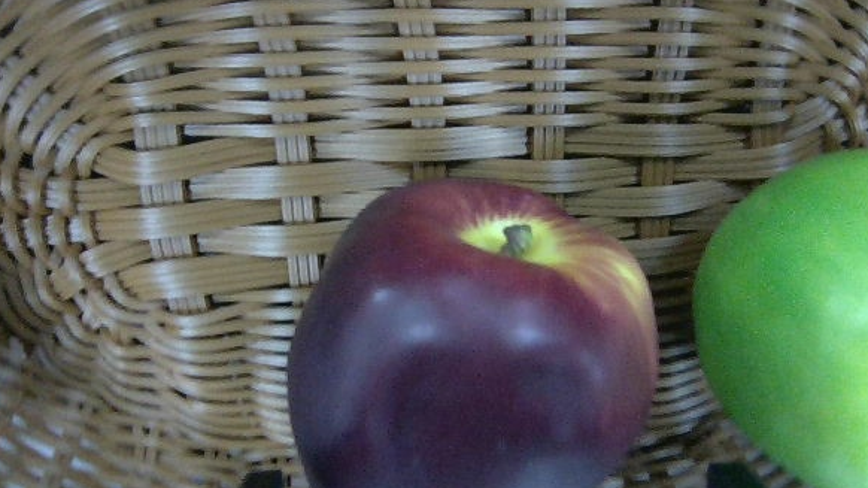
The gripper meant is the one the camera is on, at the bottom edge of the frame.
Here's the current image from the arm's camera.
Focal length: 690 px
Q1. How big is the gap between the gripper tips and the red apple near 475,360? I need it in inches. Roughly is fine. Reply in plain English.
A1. The red apple near 475,360 sits 2 in from the gripper's fingertips.

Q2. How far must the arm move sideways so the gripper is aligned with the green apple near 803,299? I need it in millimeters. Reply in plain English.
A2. The off-center distance of the green apple near 803,299 from the gripper centerline is 63 mm to the right.

